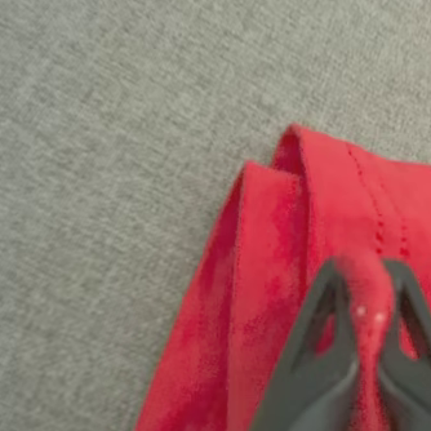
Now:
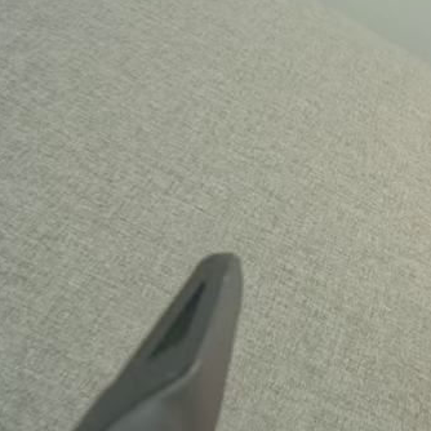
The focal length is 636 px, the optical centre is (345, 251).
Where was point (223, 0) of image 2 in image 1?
out of view
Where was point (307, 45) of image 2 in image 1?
out of view
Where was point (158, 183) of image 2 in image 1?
out of view
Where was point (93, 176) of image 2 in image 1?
out of view
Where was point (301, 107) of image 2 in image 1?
out of view
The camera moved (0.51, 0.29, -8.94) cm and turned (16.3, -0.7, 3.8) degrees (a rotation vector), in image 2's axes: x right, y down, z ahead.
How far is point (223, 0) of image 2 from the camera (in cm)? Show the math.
Same point in image 1: out of view, so can't triangulate
Depth ≈ 35.0 cm
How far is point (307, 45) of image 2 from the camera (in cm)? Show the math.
Same point in image 1: out of view, so can't triangulate
Depth ≈ 36.0 cm
